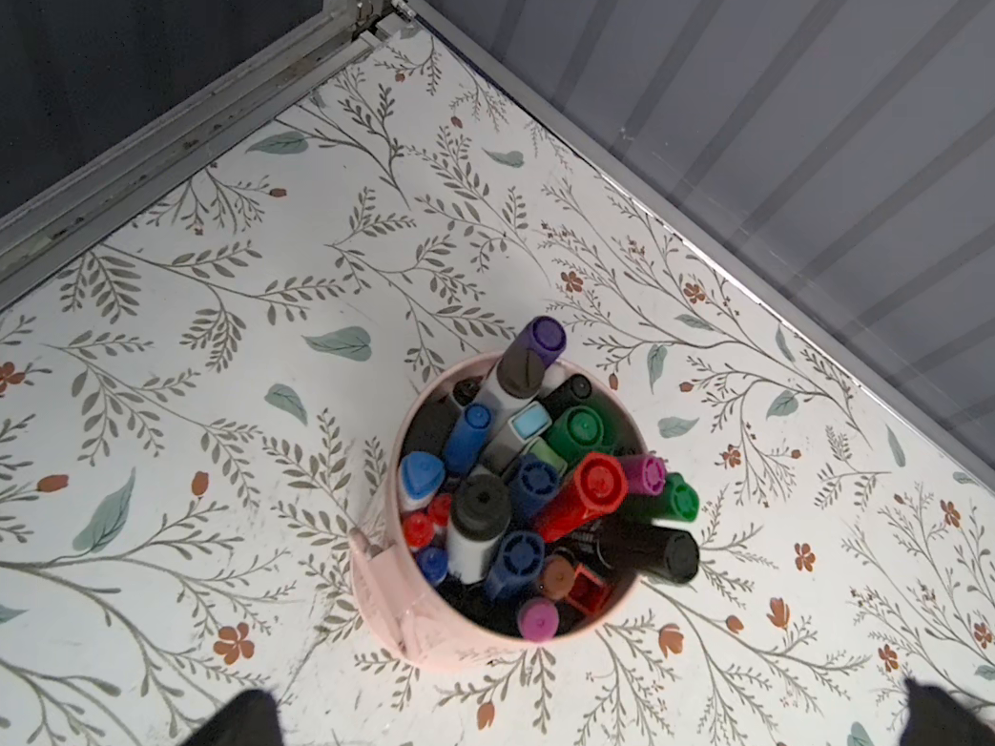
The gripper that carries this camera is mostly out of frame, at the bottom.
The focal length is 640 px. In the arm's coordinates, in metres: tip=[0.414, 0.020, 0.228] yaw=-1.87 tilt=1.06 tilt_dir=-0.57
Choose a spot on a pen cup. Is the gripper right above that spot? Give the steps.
Pen cup: pixel (449, 632)
Where the gripper would land: (360, 744)
Gap right in the picture: about 0.007 m
Gap up in the picture: about 0.027 m
Picture right, in the arm's axes = (cos(yaw), sin(yaw)) = (cos(-1.87), sin(-1.87)) = (-0.295, -0.956)
Picture up, in the arm's axes = (-sin(yaw), cos(yaw)) = (0.956, -0.295)
Move = gap right * picture right + gap up * picture up = 0.007 * (-0.295, -0.956) + 0.027 * (0.956, -0.295) = (0.024, -0.015) m
Goal = tip + move = (0.414, 0.020) + (0.024, -0.015) = (0.438, 0.005) m
Length of the move = sqrt(0.024^2 + (-0.015)^2) = 0.028 m
Lined up (within 0.02 m)? 0.028 >= 0.02, so no
